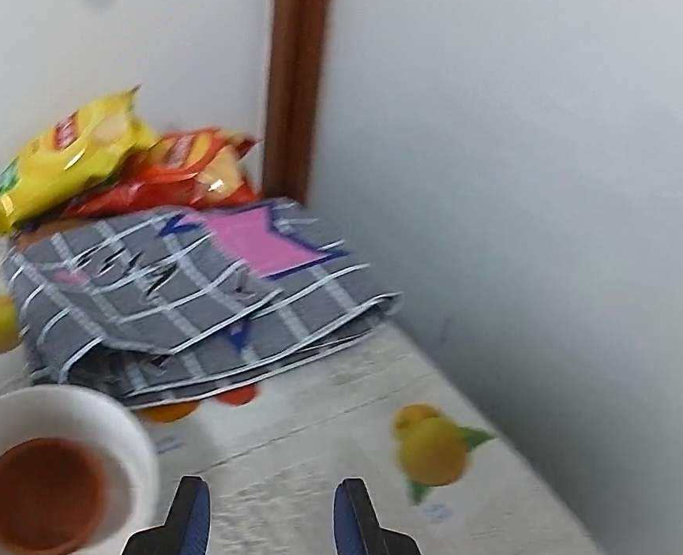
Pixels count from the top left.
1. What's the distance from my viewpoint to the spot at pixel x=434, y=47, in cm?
44.1
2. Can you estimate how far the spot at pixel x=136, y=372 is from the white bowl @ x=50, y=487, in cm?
9.7
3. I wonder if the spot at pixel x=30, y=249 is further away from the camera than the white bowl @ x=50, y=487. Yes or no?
Yes
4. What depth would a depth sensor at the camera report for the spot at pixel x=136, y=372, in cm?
27.9
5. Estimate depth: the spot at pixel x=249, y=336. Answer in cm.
33.1
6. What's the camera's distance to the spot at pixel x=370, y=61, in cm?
51.7
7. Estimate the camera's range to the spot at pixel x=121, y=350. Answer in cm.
28.9
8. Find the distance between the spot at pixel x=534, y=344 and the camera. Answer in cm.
42.9
